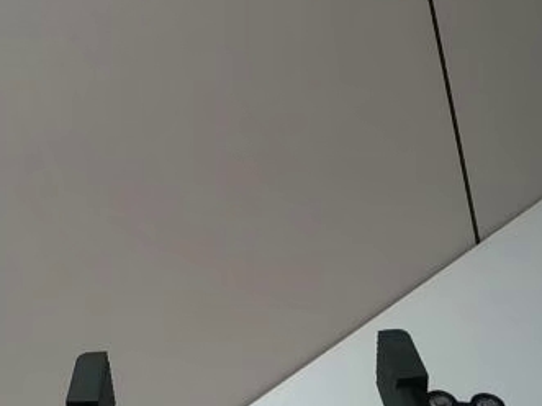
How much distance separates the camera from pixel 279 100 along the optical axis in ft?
1.34

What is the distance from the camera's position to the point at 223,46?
14.93 inches

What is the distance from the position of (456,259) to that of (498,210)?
0.06m

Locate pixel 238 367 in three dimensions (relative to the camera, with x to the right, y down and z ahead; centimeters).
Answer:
(-2.2, 10.6, 42.6)

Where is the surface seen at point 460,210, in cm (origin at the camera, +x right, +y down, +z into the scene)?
(14.8, 0.5, 52.3)

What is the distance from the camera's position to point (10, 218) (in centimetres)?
32.6

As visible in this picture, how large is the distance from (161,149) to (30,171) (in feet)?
0.25

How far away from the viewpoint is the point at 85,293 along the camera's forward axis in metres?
0.36

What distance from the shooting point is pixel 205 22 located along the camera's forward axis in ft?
1.21

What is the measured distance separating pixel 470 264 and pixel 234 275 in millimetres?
204

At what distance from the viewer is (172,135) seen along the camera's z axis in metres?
0.37

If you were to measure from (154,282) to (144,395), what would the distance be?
0.07m

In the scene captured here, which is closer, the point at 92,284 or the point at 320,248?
the point at 92,284

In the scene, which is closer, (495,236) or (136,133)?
(136,133)

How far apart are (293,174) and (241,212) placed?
45 mm

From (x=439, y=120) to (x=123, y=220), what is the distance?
0.26m

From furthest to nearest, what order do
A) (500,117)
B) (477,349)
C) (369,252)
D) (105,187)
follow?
1. (500,117)
2. (369,252)
3. (477,349)
4. (105,187)

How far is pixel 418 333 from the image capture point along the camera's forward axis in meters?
0.46

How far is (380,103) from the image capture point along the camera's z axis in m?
0.46

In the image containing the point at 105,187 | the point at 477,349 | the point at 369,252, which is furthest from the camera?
the point at 369,252

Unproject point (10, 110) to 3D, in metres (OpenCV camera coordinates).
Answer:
(-0.133, -0.047, 0.316)

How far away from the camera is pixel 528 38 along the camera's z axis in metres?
0.53
